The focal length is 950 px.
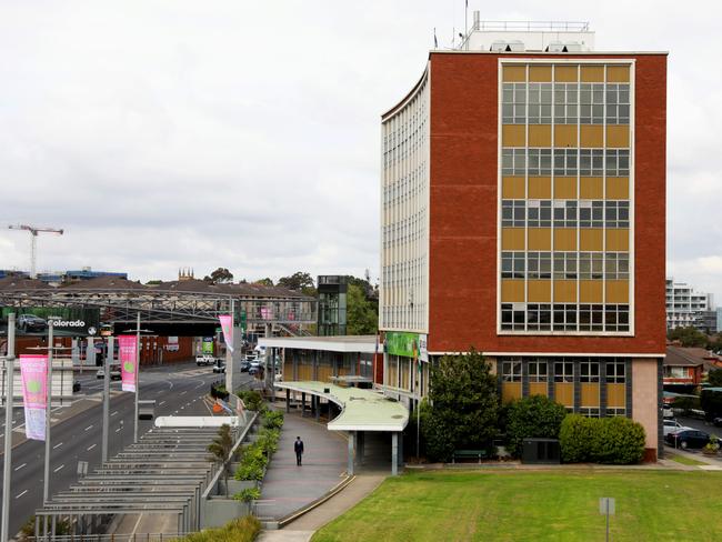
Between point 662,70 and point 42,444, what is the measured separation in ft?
162

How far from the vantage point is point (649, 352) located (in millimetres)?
58875

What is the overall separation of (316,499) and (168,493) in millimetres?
9084

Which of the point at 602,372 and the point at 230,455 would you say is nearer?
the point at 230,455

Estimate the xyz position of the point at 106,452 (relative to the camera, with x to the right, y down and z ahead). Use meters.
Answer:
(-13.37, 9.53, 49.69)

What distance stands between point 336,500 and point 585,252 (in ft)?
82.9

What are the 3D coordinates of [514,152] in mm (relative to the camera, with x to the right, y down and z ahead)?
(9750, -7497, 60031)

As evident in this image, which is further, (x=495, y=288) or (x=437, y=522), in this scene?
(x=495, y=288)

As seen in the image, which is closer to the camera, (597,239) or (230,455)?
(230,455)

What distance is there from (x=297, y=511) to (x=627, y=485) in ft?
55.9

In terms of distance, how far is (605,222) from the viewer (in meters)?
59.8

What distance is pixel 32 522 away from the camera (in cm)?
3688

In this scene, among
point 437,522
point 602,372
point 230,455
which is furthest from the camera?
point 602,372

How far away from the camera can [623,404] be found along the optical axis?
58500 millimetres

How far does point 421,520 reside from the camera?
3834cm

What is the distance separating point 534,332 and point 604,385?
5.39 meters

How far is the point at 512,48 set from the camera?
65250 millimetres

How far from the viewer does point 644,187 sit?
59625mm

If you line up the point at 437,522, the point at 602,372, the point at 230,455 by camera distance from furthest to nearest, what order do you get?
the point at 602,372 → the point at 230,455 → the point at 437,522

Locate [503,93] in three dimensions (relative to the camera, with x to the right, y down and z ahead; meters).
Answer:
(9.03, -11.21, 59.94)

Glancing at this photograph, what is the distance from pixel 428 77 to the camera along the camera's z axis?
61344 millimetres

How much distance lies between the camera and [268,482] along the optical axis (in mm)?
48469

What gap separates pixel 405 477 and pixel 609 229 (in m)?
21.3
